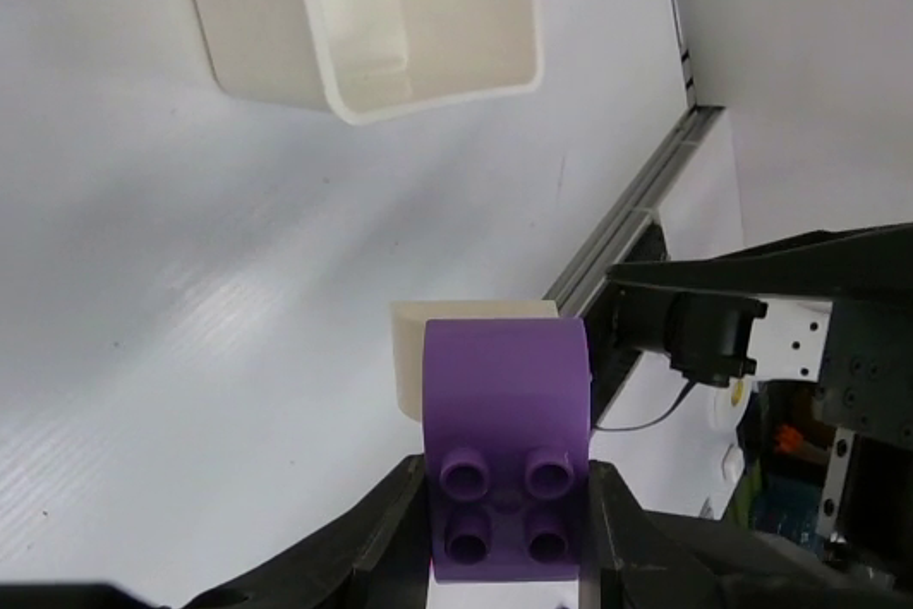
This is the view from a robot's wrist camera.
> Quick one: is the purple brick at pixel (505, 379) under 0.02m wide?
No.
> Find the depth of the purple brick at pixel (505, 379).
Estimated at 12.6cm.
